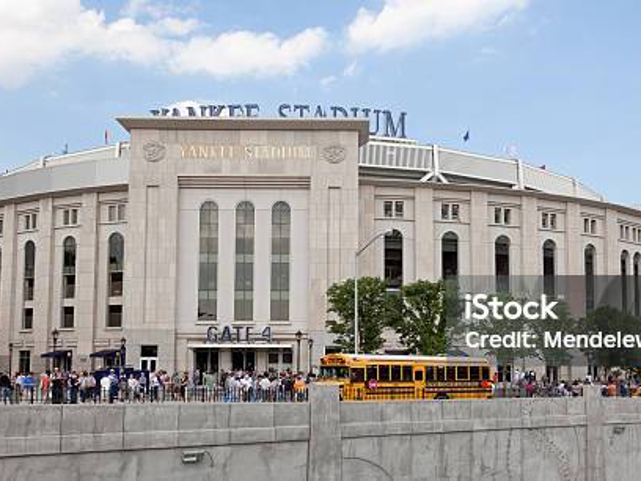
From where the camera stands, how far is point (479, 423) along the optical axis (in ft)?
114

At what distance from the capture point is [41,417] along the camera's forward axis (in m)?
22.5

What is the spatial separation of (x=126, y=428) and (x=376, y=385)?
76.7 feet

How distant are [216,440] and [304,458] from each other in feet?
11.5

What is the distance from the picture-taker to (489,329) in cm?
7099

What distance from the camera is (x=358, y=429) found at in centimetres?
2976

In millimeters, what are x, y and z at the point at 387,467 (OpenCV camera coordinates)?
(2112, 7176, 30689)

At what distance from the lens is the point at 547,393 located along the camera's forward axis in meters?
48.5

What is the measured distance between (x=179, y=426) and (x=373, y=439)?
7605 millimetres

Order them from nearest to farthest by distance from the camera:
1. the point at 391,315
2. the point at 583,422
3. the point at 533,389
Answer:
the point at 583,422 → the point at 533,389 → the point at 391,315

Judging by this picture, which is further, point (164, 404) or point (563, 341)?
point (563, 341)

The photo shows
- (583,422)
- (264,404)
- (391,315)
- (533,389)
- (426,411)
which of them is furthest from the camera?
(391,315)

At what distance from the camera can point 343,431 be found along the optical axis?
96.0ft

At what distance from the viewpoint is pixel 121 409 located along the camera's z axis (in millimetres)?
23886

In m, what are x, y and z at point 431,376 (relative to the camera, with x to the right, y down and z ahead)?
(5.44, 6.68, 47.63)

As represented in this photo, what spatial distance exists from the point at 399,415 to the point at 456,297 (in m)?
40.4

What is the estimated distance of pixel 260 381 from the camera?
46967 millimetres

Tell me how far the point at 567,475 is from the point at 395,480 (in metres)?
10.8

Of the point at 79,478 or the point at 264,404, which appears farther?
the point at 264,404

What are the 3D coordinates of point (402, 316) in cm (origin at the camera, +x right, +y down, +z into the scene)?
(578, 534, 6795)

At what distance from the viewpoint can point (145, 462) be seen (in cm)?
2418

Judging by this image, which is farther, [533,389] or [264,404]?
[533,389]

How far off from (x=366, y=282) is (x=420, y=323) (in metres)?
4.70
